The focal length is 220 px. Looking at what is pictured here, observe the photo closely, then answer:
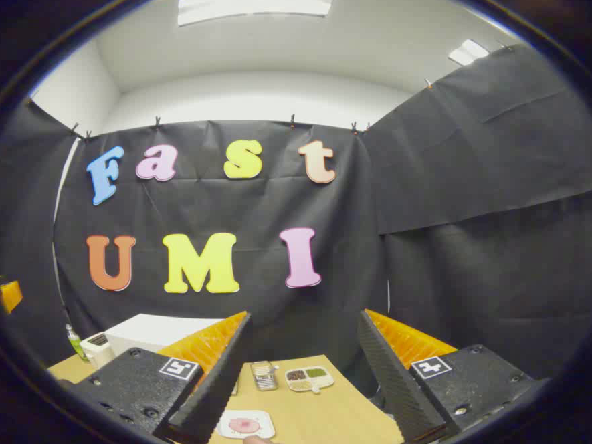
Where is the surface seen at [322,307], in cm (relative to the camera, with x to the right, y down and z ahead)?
(12.3, 45.8, 93.0)

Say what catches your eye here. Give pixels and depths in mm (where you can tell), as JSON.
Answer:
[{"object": "green bottle", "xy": [75, 343]}, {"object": "microwave oven", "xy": [152, 333], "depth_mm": 497}, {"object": "divided tray", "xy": [309, 378], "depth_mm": 564}, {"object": "small metal container", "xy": [265, 375], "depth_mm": 528}]

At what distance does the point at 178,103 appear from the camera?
1.319 metres

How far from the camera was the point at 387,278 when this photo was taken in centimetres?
102.1

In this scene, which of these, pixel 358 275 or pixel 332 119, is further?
pixel 332 119

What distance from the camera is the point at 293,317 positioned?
2.891 feet

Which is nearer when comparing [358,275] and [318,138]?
[358,275]

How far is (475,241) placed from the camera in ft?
1.848

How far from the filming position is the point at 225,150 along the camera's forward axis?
3.240ft

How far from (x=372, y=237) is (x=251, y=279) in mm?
646

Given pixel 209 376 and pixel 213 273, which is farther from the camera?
pixel 213 273

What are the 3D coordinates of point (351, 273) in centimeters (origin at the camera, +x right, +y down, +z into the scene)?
(27.5, 28.9, 100.5)

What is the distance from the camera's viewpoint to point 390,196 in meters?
1.005

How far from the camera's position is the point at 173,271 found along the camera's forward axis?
0.800m

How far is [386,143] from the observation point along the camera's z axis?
100.6cm

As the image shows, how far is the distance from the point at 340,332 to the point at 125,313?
41.57 inches

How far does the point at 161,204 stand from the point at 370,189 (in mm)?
1076

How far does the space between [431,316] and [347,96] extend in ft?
7.023
